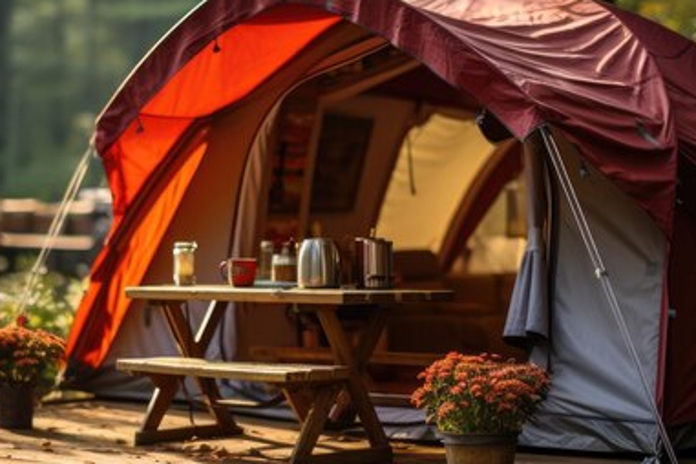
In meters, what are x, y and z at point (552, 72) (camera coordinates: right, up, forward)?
(0.95, 0.74, 7.56)

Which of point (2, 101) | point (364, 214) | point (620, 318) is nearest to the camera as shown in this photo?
point (620, 318)

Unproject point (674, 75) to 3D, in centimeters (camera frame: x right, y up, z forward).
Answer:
(164, 78, 817)

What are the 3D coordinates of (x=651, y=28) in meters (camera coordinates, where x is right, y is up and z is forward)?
(1.62, 1.09, 8.70)

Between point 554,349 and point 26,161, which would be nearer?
point 554,349

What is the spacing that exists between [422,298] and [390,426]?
1.07m

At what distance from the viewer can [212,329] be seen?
820 cm

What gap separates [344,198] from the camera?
10129mm

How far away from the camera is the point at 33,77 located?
42076 mm

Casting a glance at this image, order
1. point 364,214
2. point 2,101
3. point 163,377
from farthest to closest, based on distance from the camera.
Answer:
point 2,101
point 364,214
point 163,377

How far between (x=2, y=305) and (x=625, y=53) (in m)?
4.71

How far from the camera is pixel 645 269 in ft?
24.2

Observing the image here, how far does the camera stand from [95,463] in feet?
23.3

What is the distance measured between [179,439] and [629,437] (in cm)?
222

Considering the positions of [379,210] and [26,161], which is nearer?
[379,210]

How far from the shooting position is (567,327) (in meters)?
7.50

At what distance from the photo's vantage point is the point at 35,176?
4042 centimetres

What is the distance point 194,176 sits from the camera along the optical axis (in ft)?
31.2

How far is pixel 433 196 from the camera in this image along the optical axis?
36.1 ft

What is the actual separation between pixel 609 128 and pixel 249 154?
2855 mm

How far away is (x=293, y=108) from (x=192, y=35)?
140 centimetres

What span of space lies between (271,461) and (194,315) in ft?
8.23

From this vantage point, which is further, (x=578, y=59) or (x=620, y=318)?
(x=578, y=59)
